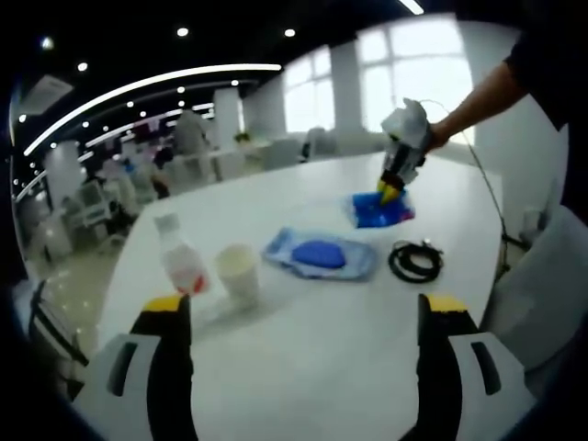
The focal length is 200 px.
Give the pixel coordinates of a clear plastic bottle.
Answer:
[179, 255]

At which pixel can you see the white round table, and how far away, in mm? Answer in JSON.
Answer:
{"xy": [303, 341], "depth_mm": 219}

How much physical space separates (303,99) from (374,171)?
346.7 centimetres

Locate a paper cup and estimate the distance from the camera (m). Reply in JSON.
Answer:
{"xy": [237, 271], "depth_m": 0.243}

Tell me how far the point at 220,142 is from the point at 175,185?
3.753m

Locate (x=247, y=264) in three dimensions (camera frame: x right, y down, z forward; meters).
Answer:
(-0.074, 0.066, 0.256)

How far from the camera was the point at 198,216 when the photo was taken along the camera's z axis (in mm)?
619

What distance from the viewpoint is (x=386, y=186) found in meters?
0.342

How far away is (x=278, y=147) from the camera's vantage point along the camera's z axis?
67.36 inches

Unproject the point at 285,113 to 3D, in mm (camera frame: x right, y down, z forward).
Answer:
(-398, -2497, 4305)

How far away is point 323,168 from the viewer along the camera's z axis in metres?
1.143

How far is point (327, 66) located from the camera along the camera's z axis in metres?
2.842

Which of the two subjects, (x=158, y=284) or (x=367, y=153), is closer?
(x=158, y=284)

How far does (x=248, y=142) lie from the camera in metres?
3.333

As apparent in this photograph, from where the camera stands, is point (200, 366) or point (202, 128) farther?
point (202, 128)

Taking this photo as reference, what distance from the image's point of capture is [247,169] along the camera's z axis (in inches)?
128.28

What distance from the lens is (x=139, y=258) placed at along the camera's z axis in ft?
1.267

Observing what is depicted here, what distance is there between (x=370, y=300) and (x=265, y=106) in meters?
5.726

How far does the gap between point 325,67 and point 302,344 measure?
400.2cm

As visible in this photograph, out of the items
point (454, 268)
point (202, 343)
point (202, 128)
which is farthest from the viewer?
point (202, 128)
